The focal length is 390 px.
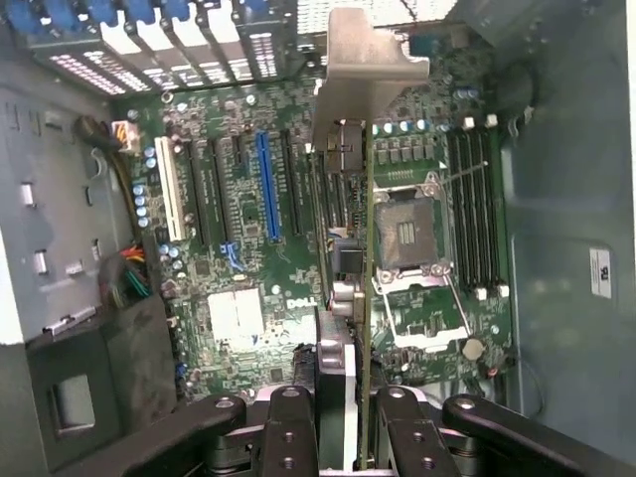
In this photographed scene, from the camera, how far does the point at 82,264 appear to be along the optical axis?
0.26 meters

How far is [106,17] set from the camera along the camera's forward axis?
21.0 cm

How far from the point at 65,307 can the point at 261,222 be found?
15.9cm

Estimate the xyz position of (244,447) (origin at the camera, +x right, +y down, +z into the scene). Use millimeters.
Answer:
(-17, 49, 94)

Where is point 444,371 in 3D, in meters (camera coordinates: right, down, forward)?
(0.118, 0.119, 0.362)

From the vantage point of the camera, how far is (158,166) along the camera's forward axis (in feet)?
1.08

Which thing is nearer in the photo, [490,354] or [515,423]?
[515,423]

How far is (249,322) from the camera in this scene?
340 millimetres

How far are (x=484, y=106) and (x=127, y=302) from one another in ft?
1.09

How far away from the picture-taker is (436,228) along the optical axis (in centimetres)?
34.7

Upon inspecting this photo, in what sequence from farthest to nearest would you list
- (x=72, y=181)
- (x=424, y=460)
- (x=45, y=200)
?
(x=72, y=181), (x=45, y=200), (x=424, y=460)

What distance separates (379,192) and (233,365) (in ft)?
0.66

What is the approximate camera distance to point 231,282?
1.129 ft

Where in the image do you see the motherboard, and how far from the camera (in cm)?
(213,253), 34.1 cm

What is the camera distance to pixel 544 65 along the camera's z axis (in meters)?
0.27

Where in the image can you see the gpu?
(347, 268)

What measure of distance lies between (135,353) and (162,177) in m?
0.14

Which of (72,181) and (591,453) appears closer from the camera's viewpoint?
(591,453)

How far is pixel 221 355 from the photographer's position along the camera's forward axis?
350mm
